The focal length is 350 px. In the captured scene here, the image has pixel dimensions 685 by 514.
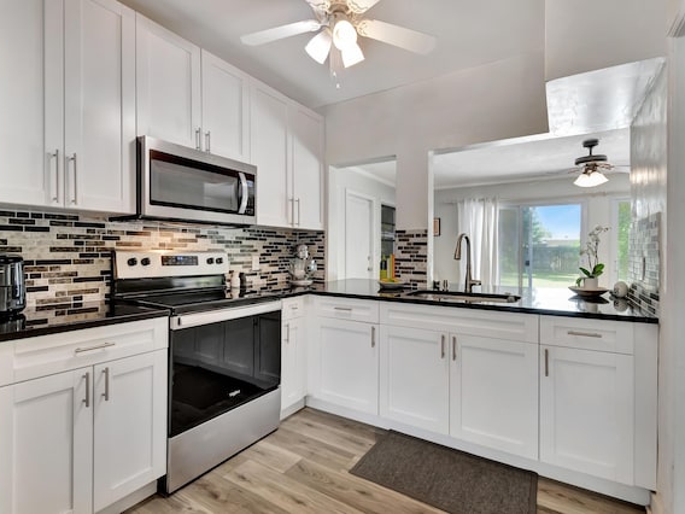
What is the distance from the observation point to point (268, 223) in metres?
2.73

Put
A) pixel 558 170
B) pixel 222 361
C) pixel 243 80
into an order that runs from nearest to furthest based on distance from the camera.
pixel 222 361, pixel 243 80, pixel 558 170

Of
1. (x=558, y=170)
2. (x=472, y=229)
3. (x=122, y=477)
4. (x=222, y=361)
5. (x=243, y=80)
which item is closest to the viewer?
(x=122, y=477)

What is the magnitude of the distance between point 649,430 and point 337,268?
252 cm

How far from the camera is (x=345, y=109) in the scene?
322 centimetres

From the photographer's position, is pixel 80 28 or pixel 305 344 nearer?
pixel 80 28

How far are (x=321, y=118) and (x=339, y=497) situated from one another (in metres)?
2.91

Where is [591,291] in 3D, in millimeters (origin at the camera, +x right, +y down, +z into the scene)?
(1529, 211, 2108)

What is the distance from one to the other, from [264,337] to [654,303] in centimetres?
208

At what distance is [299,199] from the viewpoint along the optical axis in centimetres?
302

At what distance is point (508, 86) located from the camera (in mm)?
2495

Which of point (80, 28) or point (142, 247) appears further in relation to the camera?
point (142, 247)

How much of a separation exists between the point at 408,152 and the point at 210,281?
1.86 m

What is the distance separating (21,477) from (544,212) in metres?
6.43

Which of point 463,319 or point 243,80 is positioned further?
point 243,80

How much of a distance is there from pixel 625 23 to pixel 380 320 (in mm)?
1880

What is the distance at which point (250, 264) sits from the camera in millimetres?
2967

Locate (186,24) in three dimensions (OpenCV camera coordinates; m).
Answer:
(-0.94, -1.40, 2.17)

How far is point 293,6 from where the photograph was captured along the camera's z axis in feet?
6.54

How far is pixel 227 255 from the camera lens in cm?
274

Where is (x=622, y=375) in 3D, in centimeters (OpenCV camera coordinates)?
(131, 56, 160)

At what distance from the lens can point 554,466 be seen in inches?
71.2

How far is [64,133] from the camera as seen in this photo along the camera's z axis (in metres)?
1.67
